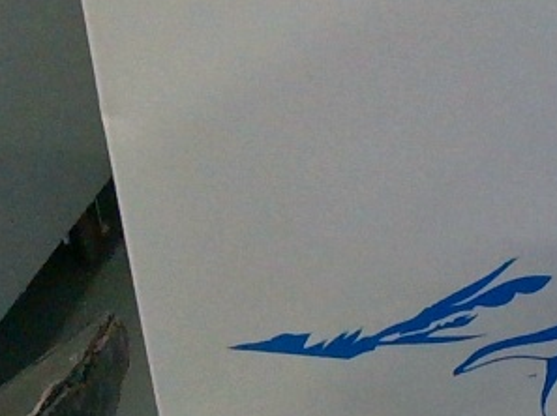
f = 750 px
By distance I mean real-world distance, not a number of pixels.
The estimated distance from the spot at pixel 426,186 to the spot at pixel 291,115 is two inches.
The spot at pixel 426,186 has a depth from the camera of nine inches.
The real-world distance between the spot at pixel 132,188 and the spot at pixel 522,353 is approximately six inches.
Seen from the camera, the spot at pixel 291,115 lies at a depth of nine inches.
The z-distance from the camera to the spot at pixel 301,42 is eight inches.
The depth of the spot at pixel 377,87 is eight inches.
